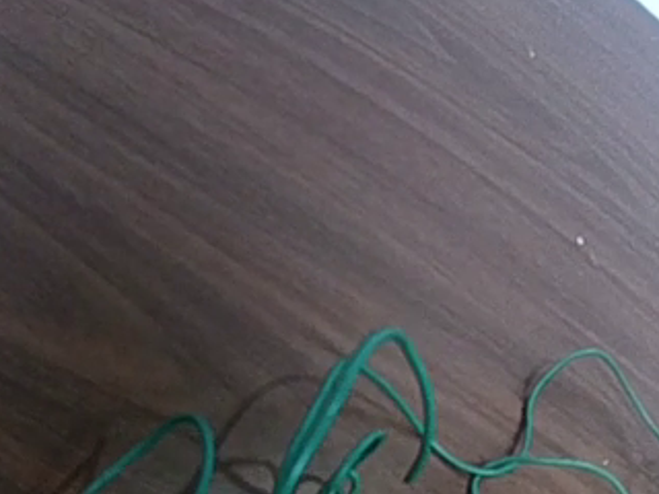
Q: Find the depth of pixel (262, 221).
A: 20 centimetres
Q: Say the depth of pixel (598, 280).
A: 26 centimetres
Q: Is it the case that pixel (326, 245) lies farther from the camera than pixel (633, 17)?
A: No
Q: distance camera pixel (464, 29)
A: 31 centimetres
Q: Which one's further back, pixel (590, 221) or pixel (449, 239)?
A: Pixel (590, 221)
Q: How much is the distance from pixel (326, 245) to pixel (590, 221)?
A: 13 centimetres
